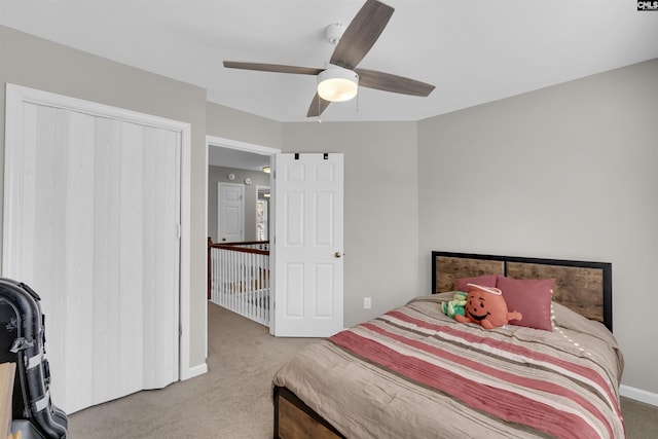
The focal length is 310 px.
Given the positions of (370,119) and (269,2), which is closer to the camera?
(269,2)

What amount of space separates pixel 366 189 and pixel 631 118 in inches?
90.4

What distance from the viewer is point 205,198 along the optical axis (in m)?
2.83

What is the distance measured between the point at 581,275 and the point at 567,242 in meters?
0.28

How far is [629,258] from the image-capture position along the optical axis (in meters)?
2.33

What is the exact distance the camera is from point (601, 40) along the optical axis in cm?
201

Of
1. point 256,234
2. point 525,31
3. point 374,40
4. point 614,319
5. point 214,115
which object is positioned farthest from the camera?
point 256,234

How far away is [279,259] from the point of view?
3576mm

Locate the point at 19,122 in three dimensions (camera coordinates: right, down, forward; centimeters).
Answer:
(-191, -60, 191)

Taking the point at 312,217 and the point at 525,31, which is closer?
the point at 525,31

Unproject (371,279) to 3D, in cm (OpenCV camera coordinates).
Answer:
(50, 70, 361)

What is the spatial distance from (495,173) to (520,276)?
3.25 feet

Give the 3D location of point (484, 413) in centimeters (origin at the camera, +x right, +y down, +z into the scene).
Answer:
(62, 77, 122)

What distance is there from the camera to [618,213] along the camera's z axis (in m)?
2.37

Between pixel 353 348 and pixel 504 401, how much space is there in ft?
2.64

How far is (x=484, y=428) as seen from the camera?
1146mm

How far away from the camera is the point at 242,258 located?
4.52m

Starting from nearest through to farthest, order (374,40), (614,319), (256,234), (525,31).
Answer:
(374,40) < (525,31) < (614,319) < (256,234)

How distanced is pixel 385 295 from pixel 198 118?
267 cm

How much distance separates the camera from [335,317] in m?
3.58

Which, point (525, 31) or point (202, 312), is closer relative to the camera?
point (525, 31)

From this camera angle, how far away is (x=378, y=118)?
3555 millimetres

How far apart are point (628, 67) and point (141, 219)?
391 centimetres
